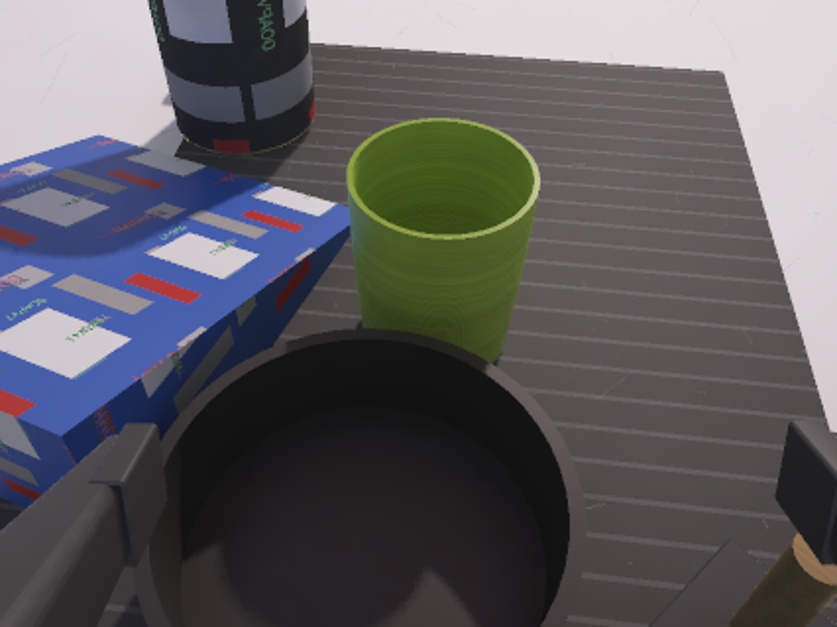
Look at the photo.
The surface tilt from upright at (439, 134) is 1 degree.
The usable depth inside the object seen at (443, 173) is 0.068 m.
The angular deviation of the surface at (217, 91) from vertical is 0 degrees.
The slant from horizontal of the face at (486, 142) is 88 degrees.
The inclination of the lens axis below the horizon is 48 degrees.
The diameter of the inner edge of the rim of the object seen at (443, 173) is 0.056 m.
